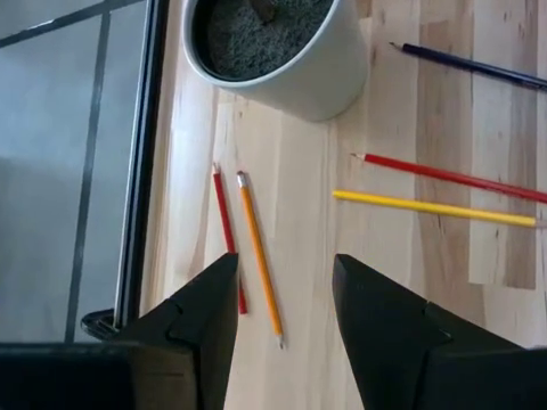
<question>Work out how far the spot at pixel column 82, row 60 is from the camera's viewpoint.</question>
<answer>Roughly 208.1 centimetres from the viewpoint.</answer>
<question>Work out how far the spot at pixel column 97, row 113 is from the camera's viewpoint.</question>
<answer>Roughly 196.0 centimetres from the viewpoint.</answer>
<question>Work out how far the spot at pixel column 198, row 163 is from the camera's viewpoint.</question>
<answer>Roughly 44.5 centimetres from the viewpoint.</answer>
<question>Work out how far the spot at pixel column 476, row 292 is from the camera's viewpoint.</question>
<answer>Roughly 30.1 centimetres from the viewpoint.</answer>
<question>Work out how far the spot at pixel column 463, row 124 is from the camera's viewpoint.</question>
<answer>Roughly 31.9 centimetres from the viewpoint.</answer>
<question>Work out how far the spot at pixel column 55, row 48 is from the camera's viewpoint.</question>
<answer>Roughly 222.0 centimetres from the viewpoint.</answer>
